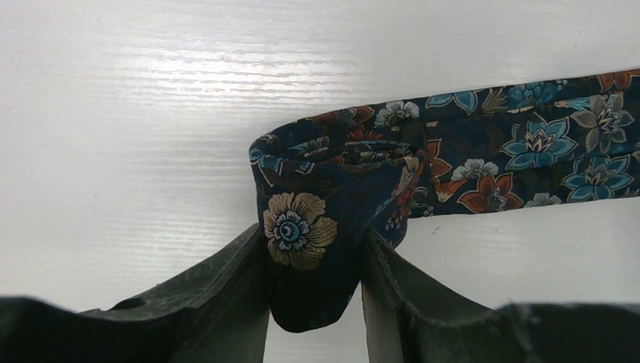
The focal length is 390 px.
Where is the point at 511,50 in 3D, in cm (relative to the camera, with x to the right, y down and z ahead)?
(10.2, -7.0, 20.4)

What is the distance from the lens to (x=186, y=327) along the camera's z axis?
6.2cm

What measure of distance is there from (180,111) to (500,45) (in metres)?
0.171

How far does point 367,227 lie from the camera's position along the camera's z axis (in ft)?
0.416

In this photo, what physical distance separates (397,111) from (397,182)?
0.084 m

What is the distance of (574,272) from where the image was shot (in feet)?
0.746

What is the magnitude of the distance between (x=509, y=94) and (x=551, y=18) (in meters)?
0.047

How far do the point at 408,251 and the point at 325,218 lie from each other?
4.67 inches

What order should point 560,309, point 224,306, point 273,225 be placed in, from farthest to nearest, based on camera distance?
1. point 273,225
2. point 224,306
3. point 560,309

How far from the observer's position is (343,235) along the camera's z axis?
11.8 cm

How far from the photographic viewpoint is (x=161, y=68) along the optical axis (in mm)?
194

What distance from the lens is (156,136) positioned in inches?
7.82

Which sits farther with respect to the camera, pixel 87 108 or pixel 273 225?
pixel 87 108

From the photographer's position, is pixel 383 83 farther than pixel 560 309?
Yes

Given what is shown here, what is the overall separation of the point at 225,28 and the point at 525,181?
0.582 ft

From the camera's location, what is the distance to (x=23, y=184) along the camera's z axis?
0.198m

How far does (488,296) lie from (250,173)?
6.17 inches

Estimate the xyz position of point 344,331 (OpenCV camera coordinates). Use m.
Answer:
(0.014, 0.087, 0.223)

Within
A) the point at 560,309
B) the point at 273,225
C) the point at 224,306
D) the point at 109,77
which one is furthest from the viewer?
the point at 109,77

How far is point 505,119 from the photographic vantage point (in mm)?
202

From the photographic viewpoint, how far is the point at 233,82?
0.197 metres

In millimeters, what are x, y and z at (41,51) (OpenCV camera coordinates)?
(-134, -63, 189)
